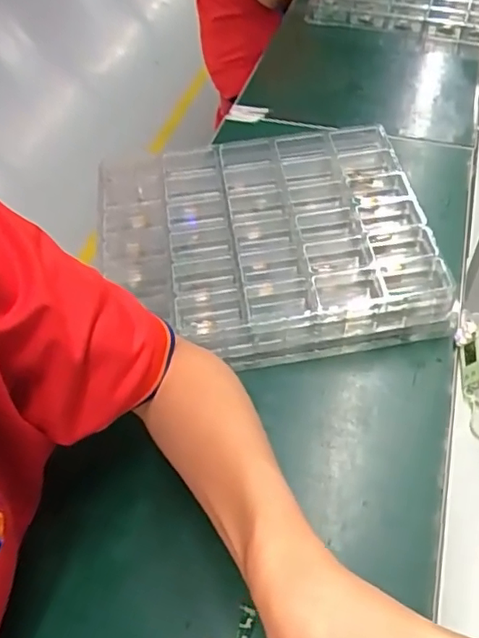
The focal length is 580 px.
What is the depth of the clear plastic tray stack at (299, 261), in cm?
54.6
